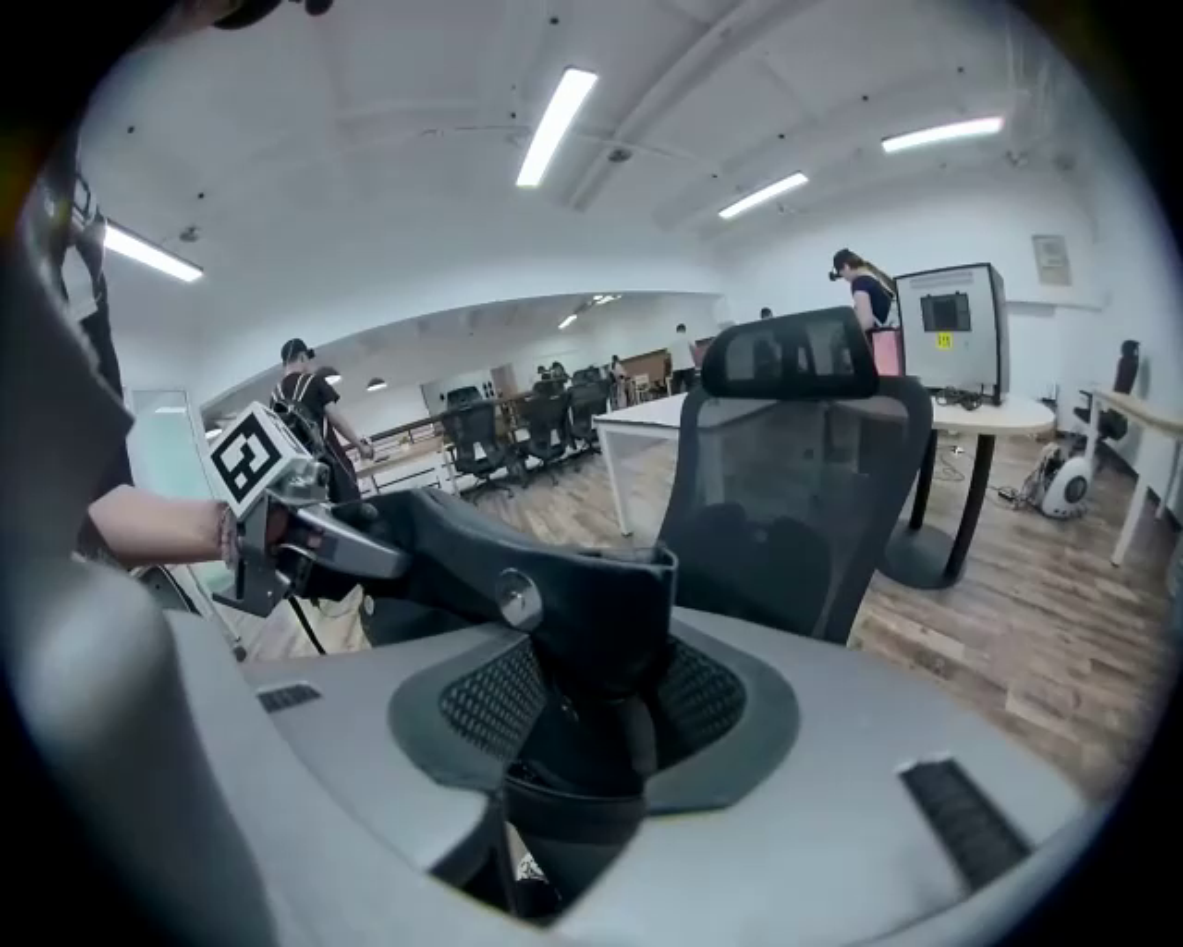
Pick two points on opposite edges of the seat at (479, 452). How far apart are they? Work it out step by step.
True size ≈ 51.8 cm
Edge pixels: (455, 460), (504, 444)
Apparent size = √((504 - 455)² + (460 - 444)²) = 52 px
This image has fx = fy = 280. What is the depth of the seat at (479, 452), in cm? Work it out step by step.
Depth = focal length · true size / apparent size = 280 · 51.8 / 52 = 278.9 cm
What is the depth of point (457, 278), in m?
2.825
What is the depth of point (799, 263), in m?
3.247
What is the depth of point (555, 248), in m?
3.260
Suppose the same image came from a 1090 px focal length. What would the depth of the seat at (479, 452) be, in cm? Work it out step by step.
Depth = focal length · true size / apparent size = 1090 · 51.8 / 52 = 1085.8 cm
